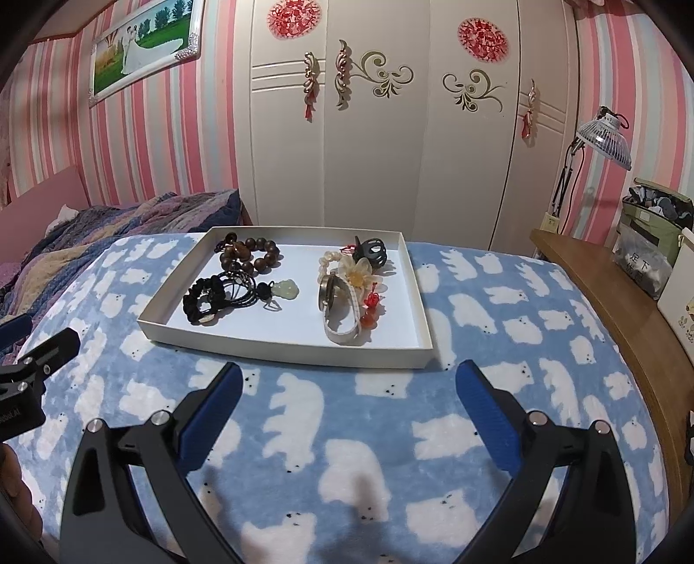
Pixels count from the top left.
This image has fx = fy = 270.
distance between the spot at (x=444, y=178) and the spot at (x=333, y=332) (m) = 0.995
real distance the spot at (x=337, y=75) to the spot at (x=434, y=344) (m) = 1.011
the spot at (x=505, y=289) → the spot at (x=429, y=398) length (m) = 0.240
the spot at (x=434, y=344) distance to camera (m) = 0.286
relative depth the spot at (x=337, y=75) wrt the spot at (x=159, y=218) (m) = -0.303
